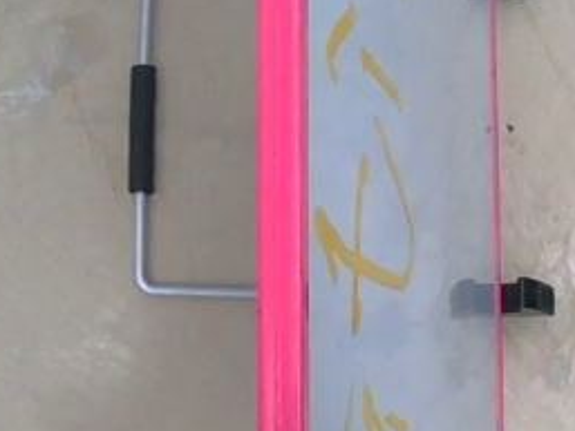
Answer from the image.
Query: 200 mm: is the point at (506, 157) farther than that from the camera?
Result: yep
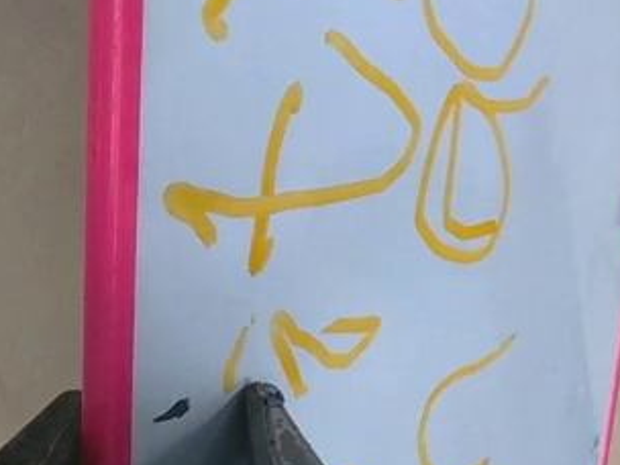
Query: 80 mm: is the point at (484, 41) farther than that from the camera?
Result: yep
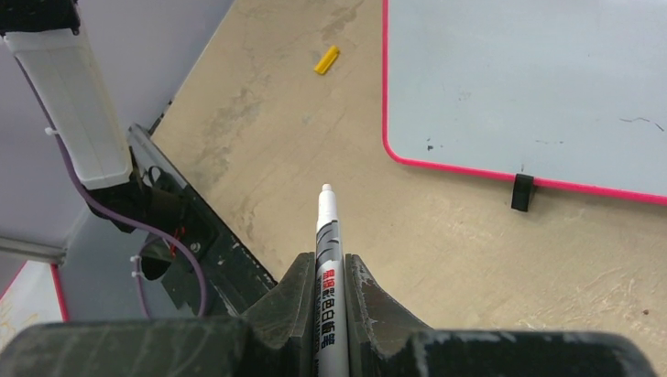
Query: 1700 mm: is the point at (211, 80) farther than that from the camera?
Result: nope
